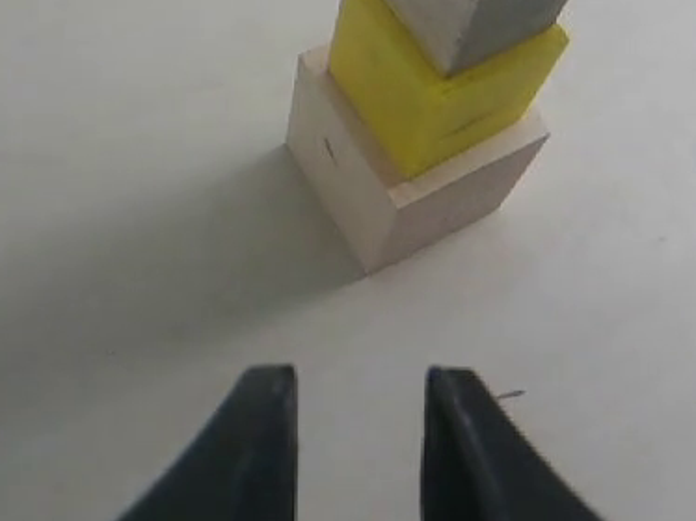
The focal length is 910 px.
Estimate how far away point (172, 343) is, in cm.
40.4
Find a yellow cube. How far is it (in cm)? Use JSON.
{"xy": [425, 116], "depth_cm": 32.3}
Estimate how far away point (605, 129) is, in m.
0.485
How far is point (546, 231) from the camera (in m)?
0.453
